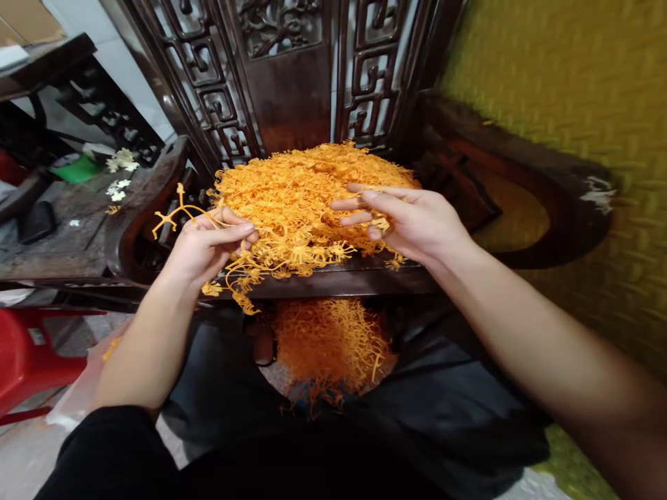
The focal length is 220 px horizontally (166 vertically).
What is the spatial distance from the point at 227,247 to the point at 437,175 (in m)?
0.479

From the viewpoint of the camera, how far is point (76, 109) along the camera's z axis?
26.4 cm

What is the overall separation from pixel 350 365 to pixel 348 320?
12.3cm

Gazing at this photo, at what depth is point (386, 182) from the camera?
1.618 feet

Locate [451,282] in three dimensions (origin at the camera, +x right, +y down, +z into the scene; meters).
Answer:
(0.116, 0.045, 0.274)

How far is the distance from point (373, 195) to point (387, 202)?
0.021 metres

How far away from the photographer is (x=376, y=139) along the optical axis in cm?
61.2

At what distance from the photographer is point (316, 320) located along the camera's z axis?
531mm

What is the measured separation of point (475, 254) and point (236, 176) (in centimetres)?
45.0

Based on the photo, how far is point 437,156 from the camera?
0.531 meters

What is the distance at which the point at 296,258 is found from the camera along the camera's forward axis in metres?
0.241

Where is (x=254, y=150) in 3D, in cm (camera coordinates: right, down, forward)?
(-21.3, -35.9, 55.7)

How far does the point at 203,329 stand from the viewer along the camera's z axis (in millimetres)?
297

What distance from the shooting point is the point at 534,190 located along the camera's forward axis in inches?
13.63

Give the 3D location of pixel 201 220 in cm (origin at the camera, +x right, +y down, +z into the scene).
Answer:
(-14.5, -4.4, 21.3)

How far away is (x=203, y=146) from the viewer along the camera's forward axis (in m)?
0.512

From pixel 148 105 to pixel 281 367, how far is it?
1079 mm

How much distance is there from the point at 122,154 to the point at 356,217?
26.43 inches
